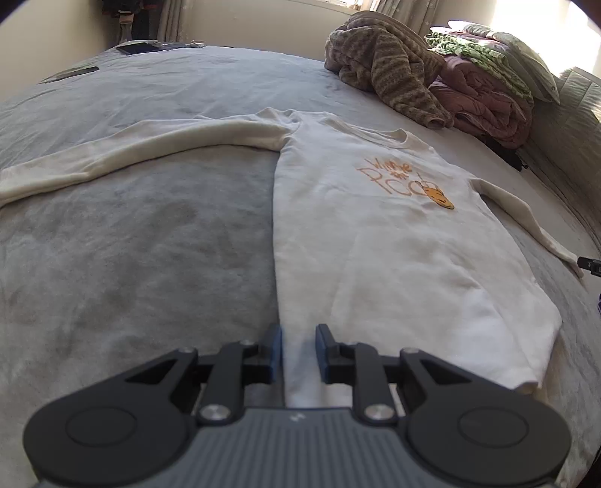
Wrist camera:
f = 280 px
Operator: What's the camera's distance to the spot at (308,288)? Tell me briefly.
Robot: Close to 18.5 centimetres.
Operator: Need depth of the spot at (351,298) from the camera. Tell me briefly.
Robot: About 18.8 centimetres.
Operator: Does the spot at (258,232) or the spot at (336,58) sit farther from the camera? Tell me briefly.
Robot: The spot at (336,58) sits farther back.
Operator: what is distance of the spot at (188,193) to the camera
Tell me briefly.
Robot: 22.3 centimetres from the camera.
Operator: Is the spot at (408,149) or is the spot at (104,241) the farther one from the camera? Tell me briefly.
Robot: The farther one is the spot at (408,149).
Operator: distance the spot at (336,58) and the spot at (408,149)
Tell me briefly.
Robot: approx 64.0 centimetres
